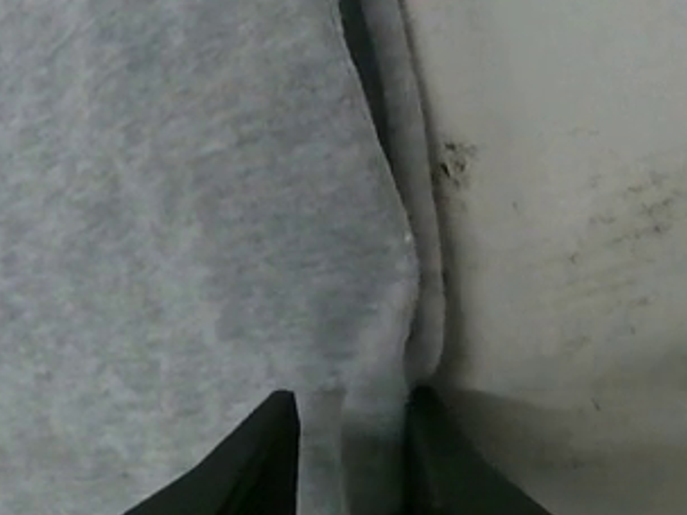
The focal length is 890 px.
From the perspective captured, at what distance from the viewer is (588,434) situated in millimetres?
128

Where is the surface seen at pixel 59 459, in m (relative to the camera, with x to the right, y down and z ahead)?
(-0.071, 0.051, 0.223)

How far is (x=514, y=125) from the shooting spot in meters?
0.126

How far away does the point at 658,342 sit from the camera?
0.118 m

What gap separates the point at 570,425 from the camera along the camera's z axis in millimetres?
130

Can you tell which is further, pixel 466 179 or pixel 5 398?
pixel 5 398

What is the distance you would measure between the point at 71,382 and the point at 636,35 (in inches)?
5.93

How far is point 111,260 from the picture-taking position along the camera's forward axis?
185 millimetres

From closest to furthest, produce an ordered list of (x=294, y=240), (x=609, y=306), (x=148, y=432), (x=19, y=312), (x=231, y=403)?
(x=609, y=306), (x=294, y=240), (x=231, y=403), (x=148, y=432), (x=19, y=312)

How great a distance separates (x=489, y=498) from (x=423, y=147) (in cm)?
6.1

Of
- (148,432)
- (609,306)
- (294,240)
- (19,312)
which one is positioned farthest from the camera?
(19,312)

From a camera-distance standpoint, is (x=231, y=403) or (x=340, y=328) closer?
(x=340, y=328)

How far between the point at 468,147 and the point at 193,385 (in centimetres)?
7.9

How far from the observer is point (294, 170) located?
146 mm

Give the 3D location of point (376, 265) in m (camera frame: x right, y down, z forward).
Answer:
(0.005, 0.001, 0.141)

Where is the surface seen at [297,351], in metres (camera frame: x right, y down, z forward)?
(-0.008, 0.017, 0.157)

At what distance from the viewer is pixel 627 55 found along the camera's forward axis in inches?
4.45

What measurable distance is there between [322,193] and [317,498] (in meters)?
0.056

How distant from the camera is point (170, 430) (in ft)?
0.620

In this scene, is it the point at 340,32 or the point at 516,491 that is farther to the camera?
the point at 340,32

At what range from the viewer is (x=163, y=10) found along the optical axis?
0.155m
